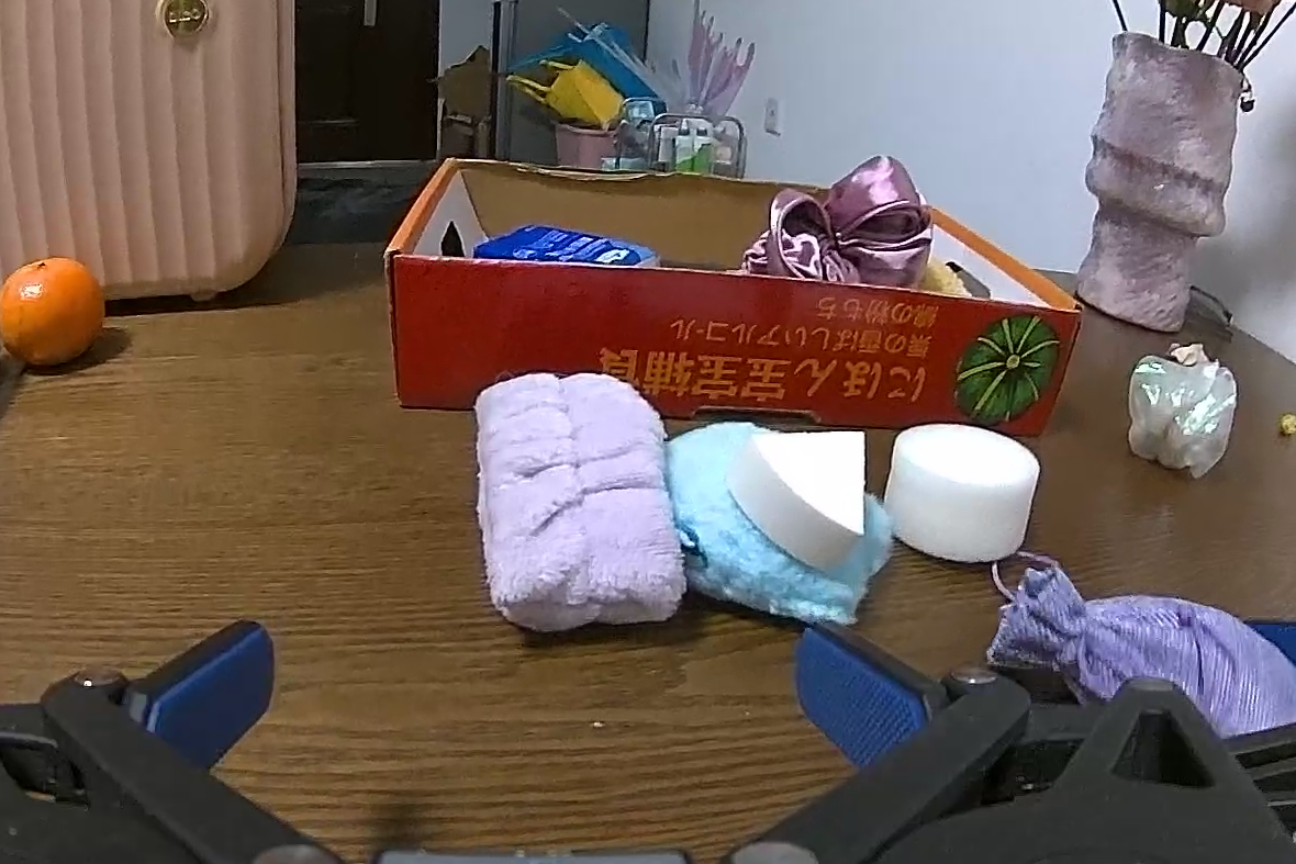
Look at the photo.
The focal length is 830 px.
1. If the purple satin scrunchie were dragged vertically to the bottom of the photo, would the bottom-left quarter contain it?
no
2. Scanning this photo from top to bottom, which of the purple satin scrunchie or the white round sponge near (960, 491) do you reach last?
the white round sponge
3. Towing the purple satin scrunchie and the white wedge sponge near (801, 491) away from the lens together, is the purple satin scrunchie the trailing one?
no
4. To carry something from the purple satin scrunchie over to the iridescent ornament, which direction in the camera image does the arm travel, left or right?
right
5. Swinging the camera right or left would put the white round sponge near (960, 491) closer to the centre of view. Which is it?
right
